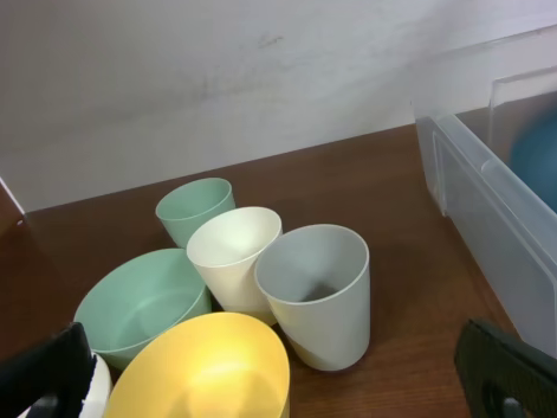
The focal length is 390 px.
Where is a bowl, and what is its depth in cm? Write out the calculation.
Location: (209, 371)
Edges: (130, 365), (287, 365)
Apparent size = 287 - 130 = 157 px
Real size: about 10.8 cm
Depth = focal length * real size / apparent size = 390 * 10.8 / 157 = 26.8 cm
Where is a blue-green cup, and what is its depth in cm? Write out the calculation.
Location: (201, 199)
Edges: (166, 229), (226, 181)
Apparent size = sqrt((226 - 166)^2 + (229 - 181)^2) = 77 px
Real size: about 7.7 cm
Depth = focal length * real size / apparent size = 390 * 7.7 / 77 = 39.0 cm
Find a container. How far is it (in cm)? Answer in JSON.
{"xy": [496, 82], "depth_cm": 40.6}
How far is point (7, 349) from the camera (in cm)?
38.7
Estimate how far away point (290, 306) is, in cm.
22.6
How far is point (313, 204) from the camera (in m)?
0.47
